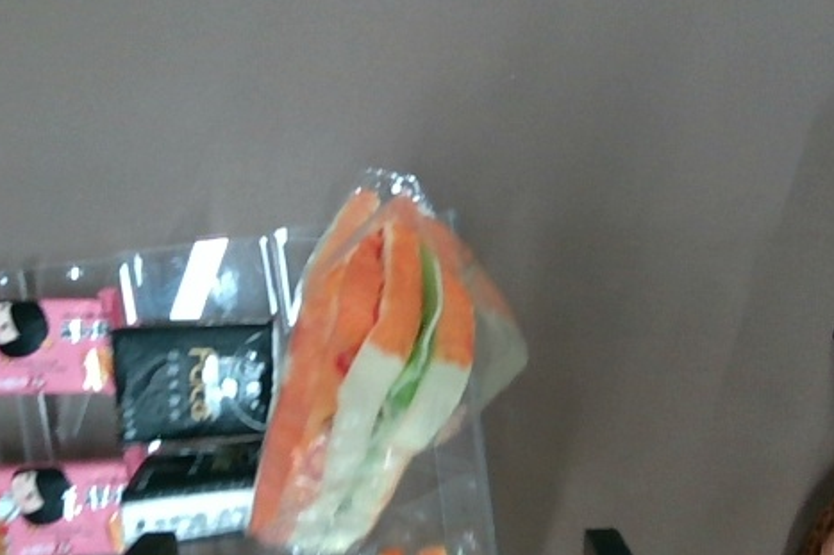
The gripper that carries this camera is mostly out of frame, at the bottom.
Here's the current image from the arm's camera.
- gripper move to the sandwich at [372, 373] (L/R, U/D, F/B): 6 mm left, 29 mm up, 37 mm forward
